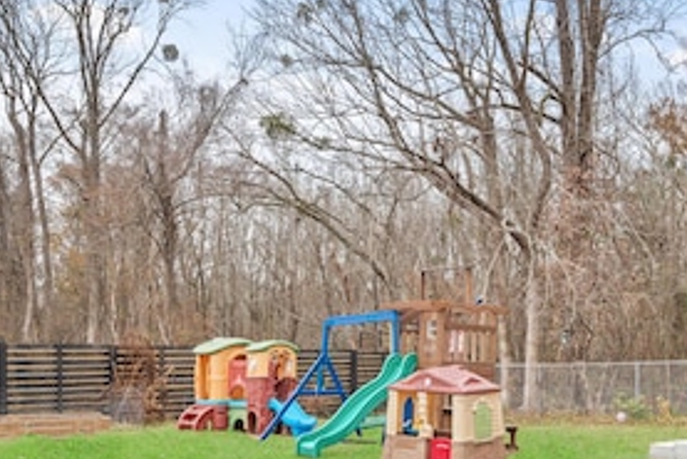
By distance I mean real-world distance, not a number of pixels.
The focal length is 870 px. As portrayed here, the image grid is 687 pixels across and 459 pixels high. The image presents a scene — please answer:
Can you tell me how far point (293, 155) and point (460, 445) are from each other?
49.0 ft

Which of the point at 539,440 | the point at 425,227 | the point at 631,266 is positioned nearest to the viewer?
the point at 539,440

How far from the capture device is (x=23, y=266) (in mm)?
28015

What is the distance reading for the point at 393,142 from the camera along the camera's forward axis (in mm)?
18579

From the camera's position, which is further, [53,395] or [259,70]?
[259,70]

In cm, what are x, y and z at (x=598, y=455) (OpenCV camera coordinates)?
(294, 258, 955)

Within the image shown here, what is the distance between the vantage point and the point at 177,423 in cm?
1608

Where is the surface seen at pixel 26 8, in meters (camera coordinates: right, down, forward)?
(-8.88, -6.10, 27.05)

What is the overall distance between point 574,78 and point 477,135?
92.7 inches

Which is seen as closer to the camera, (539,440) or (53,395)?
(539,440)

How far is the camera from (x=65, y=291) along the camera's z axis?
1146 inches

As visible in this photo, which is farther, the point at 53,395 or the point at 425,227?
the point at 425,227

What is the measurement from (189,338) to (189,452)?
49.9ft

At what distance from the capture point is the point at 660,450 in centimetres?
900

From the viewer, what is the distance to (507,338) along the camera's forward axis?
18314 millimetres

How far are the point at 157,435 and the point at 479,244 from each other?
10.3 m

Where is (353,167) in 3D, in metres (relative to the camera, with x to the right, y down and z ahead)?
(0.28, -1.33, 20.02)

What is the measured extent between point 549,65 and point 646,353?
6.44 meters

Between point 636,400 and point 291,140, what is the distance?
10.0 m

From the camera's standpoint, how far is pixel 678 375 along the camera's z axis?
14705mm

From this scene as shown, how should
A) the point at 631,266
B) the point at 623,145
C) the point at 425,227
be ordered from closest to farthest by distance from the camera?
the point at 631,266 < the point at 623,145 < the point at 425,227

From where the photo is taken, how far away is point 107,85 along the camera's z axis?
26897mm

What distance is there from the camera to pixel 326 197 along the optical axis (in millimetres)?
24243
